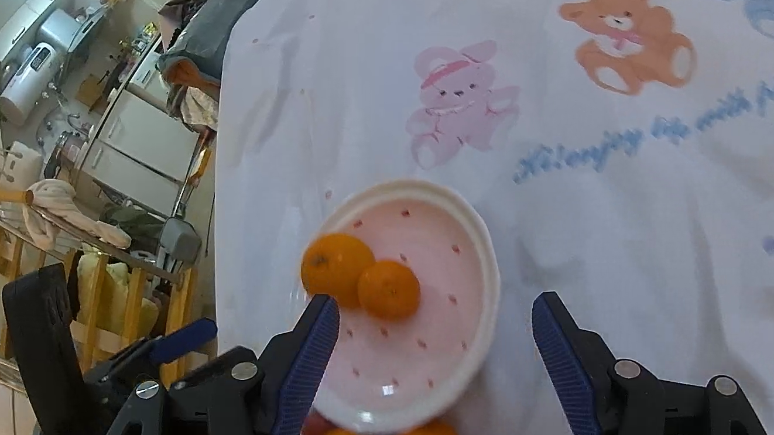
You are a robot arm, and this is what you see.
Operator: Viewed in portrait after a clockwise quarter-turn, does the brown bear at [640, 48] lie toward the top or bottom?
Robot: bottom
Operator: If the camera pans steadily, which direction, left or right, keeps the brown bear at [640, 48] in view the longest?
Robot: right
